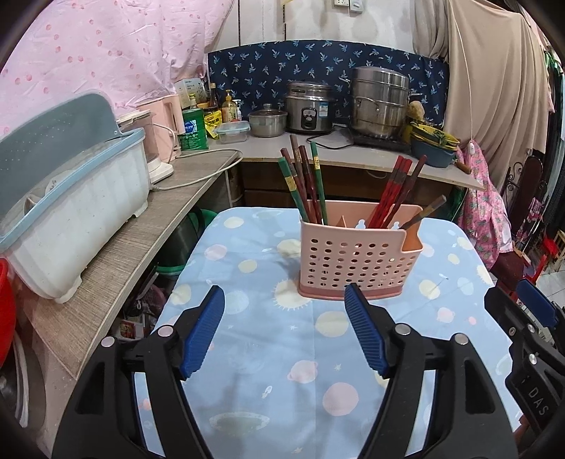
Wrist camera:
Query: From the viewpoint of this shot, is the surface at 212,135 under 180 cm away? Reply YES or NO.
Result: YES
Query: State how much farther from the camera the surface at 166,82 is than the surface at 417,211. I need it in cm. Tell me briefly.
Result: Estimated 46.0 cm.
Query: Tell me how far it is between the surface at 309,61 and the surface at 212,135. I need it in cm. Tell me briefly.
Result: They're about 67.5 cm apart.
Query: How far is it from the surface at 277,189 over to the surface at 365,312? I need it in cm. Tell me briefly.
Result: I'd say 88.0 cm.
